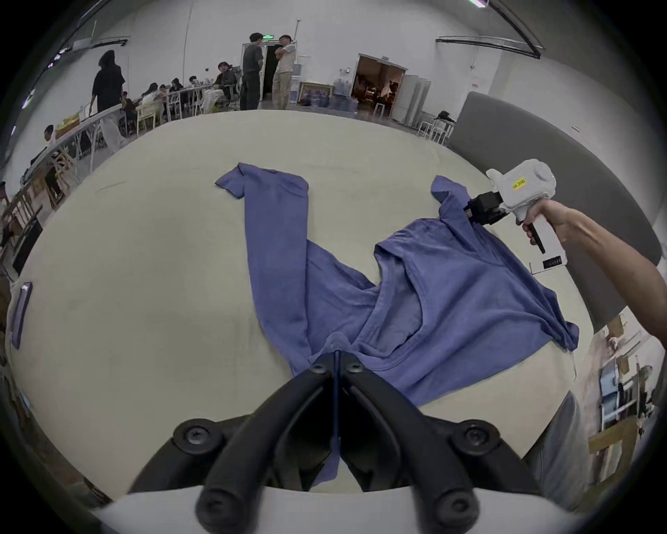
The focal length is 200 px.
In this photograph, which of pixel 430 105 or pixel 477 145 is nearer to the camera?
pixel 477 145

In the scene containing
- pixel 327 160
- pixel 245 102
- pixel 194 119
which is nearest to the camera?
pixel 327 160

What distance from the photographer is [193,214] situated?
244 millimetres

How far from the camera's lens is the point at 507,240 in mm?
389

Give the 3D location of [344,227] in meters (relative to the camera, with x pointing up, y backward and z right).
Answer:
(0.055, -0.273, 0.015)

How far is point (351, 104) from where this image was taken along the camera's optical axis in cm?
444.7

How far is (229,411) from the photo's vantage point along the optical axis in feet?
0.398

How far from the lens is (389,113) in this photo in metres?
5.628

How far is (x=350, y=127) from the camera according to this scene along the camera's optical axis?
774mm

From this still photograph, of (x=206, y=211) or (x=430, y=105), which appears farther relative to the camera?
(x=430, y=105)

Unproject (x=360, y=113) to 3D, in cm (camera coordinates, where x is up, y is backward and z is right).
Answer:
(481.7, -494.5, 84.2)

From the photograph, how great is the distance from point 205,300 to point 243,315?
0.046 m

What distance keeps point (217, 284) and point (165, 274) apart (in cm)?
7.5

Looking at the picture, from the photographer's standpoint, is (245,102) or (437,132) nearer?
(245,102)

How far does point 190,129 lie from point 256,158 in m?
0.610

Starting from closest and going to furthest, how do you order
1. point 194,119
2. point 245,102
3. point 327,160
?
point 327,160, point 194,119, point 245,102

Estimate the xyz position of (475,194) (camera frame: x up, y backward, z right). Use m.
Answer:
(0.248, -0.534, 0.483)

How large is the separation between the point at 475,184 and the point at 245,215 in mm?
845

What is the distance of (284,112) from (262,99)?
616.3cm

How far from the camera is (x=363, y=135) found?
0.686 m

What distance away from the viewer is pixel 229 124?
2.007ft

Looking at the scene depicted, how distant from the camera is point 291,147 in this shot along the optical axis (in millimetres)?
459

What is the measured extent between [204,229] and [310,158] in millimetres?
311
